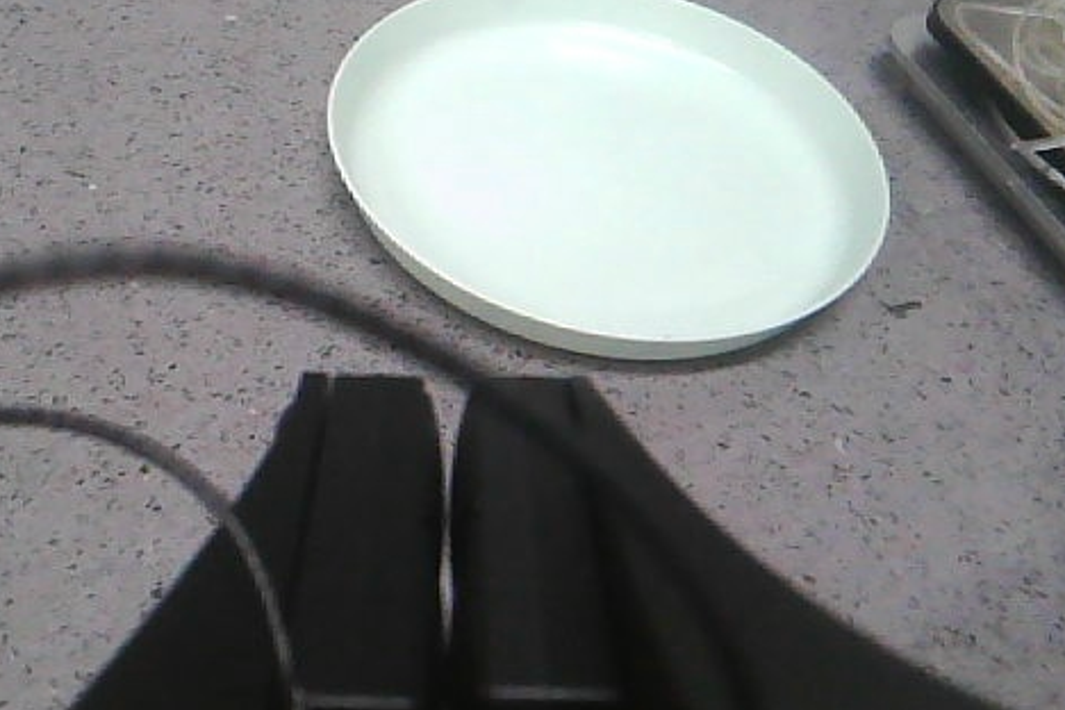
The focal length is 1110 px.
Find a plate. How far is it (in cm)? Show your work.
Location: (606, 167)
Edges: (328, 100), (882, 239)
Size in pixels = √((882 − 328)² + (239 − 100)²) = 571 px
Actual size ≈ 17.8 cm
Distance = focal length × actual size / size in pixels = 1110 × 17.8 / 571 = 34.6 cm
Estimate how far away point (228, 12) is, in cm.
43.0
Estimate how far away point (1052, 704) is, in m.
0.259
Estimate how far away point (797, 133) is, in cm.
39.8
